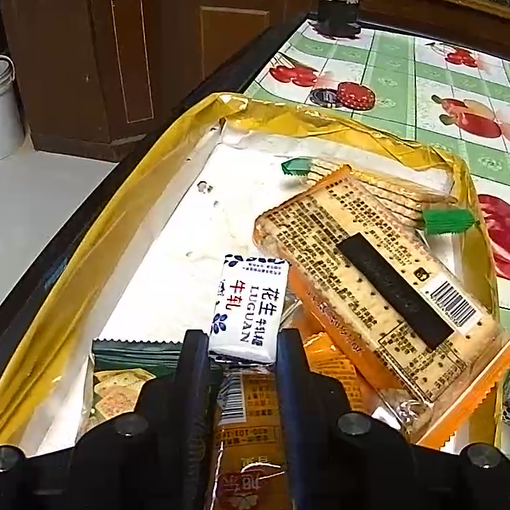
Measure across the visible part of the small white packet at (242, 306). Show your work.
True size ≈ 1.9 cm
Edges: (216, 302), (282, 312)
Apparent size = √((282 − 216)² + (312 − 302)²) = 67 px
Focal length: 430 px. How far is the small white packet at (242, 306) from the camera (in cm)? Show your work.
Depth = focal length × true size ÷ apparent size = 430 × 1.9 ÷ 67 = 12.2 cm
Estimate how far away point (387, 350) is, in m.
0.145
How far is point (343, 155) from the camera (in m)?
0.292
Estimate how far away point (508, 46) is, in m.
1.018
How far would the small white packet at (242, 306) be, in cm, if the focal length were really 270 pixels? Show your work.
Depth = focal length × true size ÷ apparent size = 270 × 1.9 ÷ 67 = 7.7 cm
